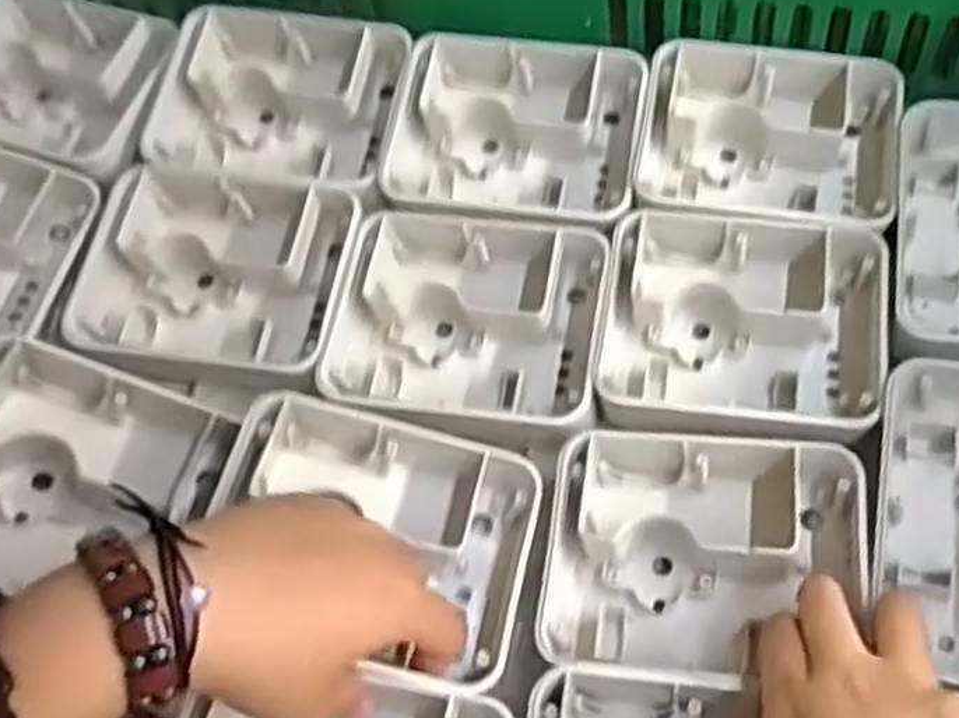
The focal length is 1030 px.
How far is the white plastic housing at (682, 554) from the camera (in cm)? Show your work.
Opposite edges: (545, 554), (866, 552)
Actual size: about 13.4 cm
Apparent size = sqrt((866 - 545)^2 + (554 - 552)^2) = 321 px
Depth = focal length * actual size / apparent size = 1030 * 13.4 / 321 = 43.0 cm
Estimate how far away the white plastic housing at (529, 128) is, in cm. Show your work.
Opposite edges: (393, 113), (634, 138)
Actual size: about 12.9 cm
Apparent size = sqrt((634 - 393)^2 + (138 - 113)^2) = 242 px
Depth = focal length * actual size / apparent size = 1030 * 12.9 / 242 = 54.9 cm
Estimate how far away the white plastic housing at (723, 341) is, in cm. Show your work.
Opposite edges: (598, 326), (889, 326)
Actual size: about 13.8 cm
Apparent size = 889 - 598 = 291 px
Depth = focal length * actual size / apparent size = 1030 * 13.8 / 291 = 48.8 cm
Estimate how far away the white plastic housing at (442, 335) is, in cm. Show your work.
Opposite edges: (336, 307), (595, 333)
Actual size: about 12.7 cm
Apparent size = sqrt((595 - 336)^2 + (333 - 307)^2) = 260 px
Depth = focal length * actual size / apparent size = 1030 * 12.7 / 260 = 50.3 cm
